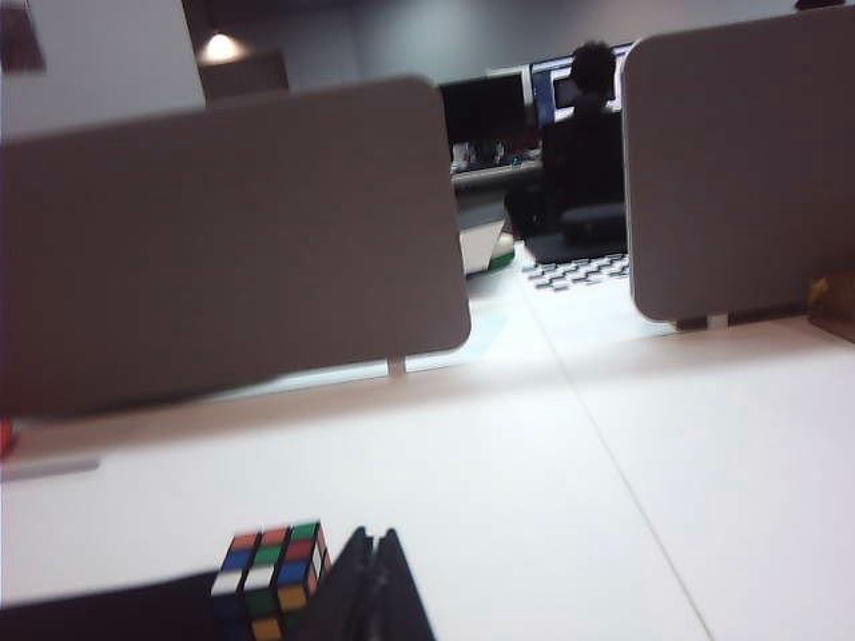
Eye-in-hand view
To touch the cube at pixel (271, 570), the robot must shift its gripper 0.090 meters to the left, 0.231 meters down and 0.164 meters forward.
